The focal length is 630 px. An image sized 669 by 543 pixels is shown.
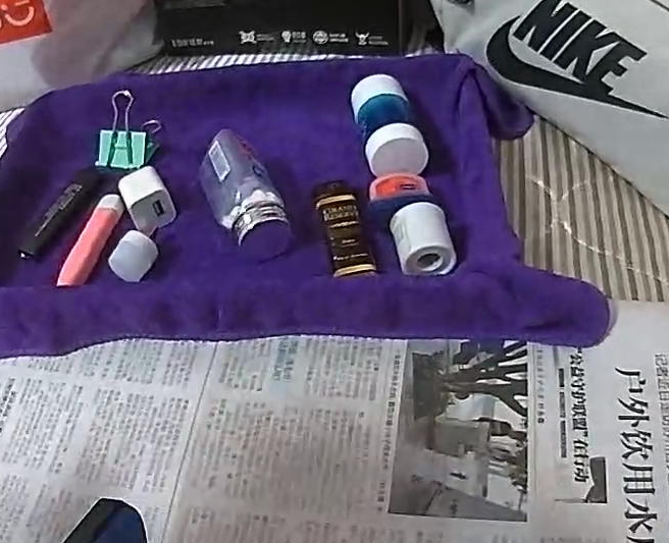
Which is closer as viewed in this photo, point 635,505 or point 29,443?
point 635,505

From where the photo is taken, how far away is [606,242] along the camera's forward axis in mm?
345

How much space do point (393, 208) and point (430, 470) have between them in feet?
0.48

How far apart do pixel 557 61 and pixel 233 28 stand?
0.905 ft

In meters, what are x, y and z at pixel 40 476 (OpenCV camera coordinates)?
(-0.152, 0.099, 0.281)

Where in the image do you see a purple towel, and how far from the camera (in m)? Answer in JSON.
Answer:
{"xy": [239, 307], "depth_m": 0.303}

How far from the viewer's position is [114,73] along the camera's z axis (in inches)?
20.50

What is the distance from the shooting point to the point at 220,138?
369 millimetres

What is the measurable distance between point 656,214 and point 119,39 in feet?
1.48

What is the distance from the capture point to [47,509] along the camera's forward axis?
0.27m

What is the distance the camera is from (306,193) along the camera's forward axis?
1.268 ft

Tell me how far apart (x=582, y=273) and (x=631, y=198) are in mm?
80

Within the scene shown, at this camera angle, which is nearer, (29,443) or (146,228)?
(29,443)

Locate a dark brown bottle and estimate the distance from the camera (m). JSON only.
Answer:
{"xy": [346, 242], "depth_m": 0.341}

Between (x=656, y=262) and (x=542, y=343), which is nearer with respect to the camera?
(x=542, y=343)

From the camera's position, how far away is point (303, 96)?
1.438 ft

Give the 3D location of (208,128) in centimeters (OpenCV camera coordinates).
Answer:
(-9.3, -10.4, 44.3)

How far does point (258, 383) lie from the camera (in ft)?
1.00

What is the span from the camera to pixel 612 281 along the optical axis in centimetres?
32.5
